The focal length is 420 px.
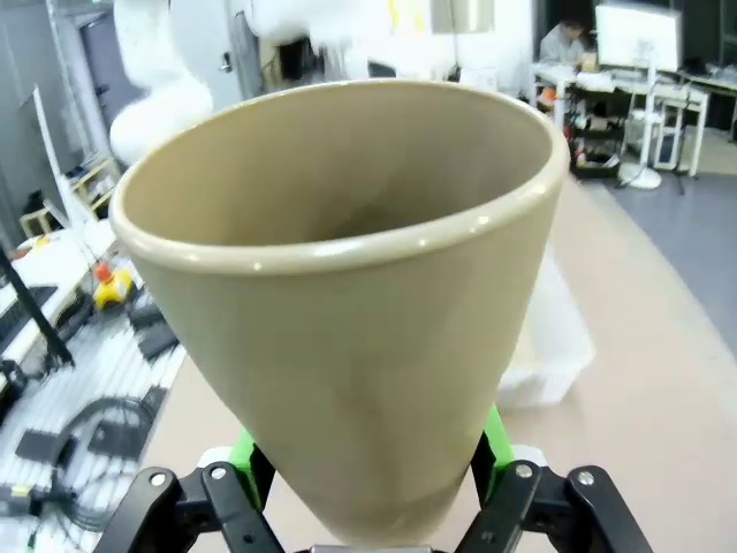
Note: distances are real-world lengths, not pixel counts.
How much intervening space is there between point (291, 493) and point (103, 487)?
0.38 m

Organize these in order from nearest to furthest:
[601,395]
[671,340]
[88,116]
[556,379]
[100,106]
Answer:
[556,379]
[601,395]
[671,340]
[88,116]
[100,106]

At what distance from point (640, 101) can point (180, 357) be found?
319.4cm

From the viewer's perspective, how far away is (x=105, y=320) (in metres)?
0.79

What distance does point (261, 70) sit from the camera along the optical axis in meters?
3.32

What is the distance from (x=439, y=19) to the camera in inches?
127.97

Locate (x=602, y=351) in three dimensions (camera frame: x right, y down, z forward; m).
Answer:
(0.246, 0.062, 0.392)

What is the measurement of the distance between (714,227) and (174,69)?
9.547 ft

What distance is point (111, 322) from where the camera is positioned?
79.3 centimetres

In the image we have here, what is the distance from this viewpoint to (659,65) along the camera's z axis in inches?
80.36

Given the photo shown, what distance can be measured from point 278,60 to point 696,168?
3687mm

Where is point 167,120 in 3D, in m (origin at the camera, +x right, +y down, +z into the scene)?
(-0.379, -0.325, 0.680)

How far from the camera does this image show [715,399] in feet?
1.02

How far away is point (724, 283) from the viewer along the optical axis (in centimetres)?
161.5

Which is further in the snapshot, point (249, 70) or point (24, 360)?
point (249, 70)

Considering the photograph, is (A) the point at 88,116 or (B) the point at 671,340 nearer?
(B) the point at 671,340

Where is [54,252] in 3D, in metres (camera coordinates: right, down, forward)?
(-0.942, -0.120, 1.003)

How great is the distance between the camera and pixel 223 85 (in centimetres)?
348.0

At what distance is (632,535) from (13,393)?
996 mm

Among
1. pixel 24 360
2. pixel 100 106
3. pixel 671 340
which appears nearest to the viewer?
pixel 671 340

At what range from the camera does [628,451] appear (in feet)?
0.99

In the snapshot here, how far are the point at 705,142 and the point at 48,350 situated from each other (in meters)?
5.10

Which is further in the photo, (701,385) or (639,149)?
(639,149)
